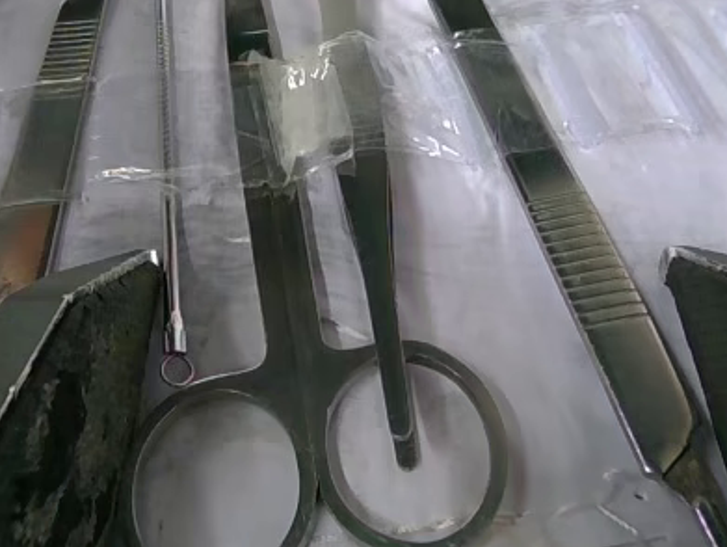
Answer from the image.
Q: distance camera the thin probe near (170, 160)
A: 11.2 cm
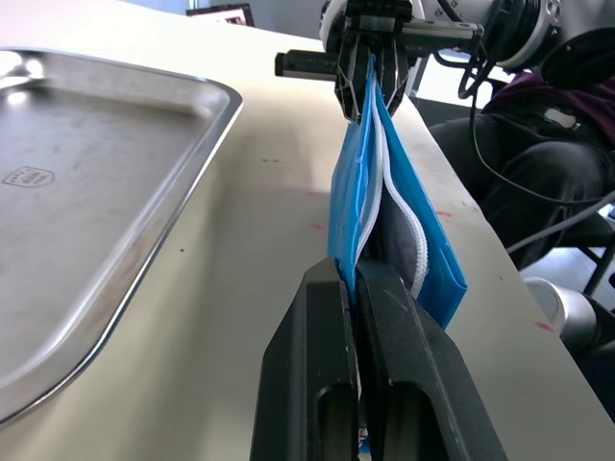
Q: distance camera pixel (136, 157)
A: 25.1 cm
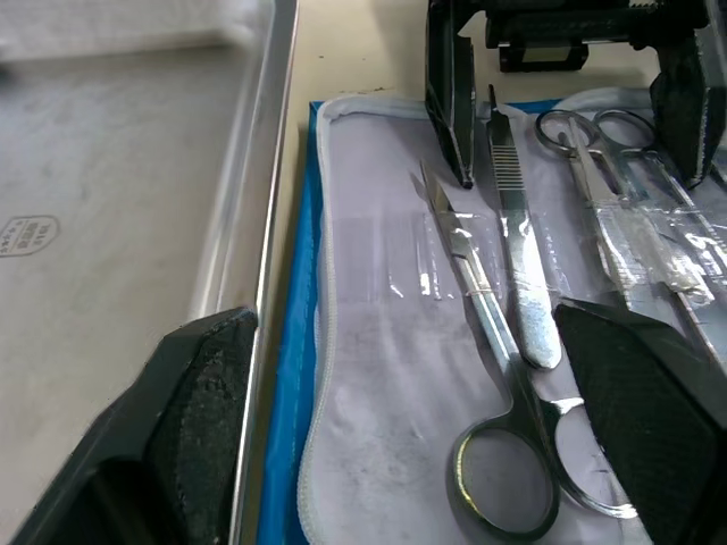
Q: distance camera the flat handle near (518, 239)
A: 13.8 cm
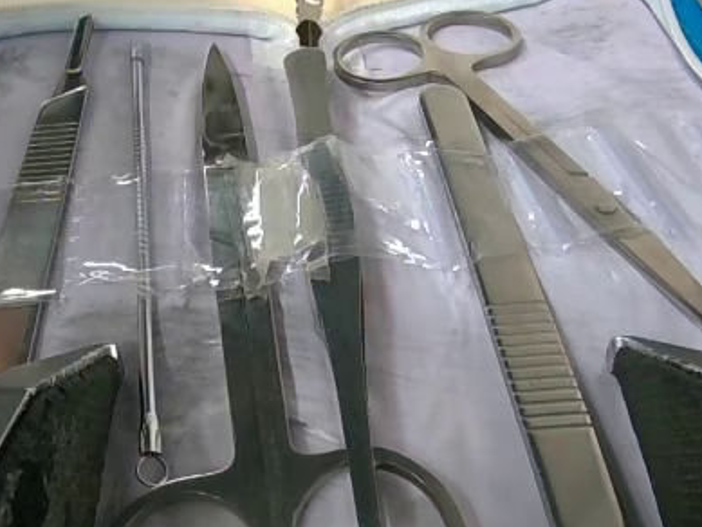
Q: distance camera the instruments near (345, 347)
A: 9.8 cm
